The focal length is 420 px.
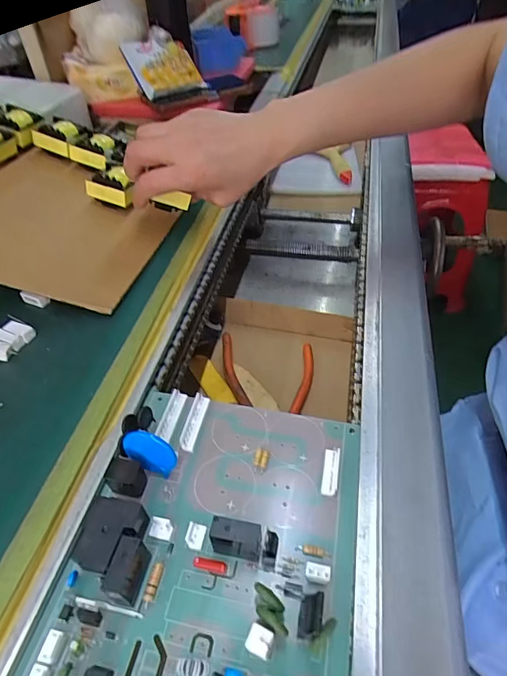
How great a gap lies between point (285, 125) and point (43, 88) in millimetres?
510

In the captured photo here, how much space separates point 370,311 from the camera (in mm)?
336

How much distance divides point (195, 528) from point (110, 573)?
0.157ft

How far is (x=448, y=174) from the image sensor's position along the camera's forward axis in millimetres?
1172

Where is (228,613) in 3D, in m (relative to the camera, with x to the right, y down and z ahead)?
(-0.012, 0.132, 0.201)

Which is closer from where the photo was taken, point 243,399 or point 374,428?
point 374,428

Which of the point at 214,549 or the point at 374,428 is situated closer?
the point at 214,549

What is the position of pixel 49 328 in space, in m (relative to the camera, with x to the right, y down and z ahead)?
(-0.163, -0.008, 0.335)

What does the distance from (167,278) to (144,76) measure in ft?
1.404

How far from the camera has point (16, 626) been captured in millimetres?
194

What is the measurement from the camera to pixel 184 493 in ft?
0.793

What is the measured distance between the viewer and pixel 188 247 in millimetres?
399

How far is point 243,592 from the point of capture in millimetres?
206

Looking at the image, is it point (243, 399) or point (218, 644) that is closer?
point (218, 644)

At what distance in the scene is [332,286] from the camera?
548mm

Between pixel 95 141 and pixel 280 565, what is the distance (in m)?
0.465

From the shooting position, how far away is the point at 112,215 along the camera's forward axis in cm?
42.0

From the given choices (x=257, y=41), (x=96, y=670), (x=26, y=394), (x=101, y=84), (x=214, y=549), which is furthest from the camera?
(x=257, y=41)

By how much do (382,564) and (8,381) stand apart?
27.0cm

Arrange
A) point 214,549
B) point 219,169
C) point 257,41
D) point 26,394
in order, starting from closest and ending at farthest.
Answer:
point 214,549 → point 26,394 → point 219,169 → point 257,41

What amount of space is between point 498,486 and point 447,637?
16.5cm

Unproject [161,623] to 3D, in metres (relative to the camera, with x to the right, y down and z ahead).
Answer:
(-0.044, 0.136, 0.199)

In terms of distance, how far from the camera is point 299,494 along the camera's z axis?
0.784 feet
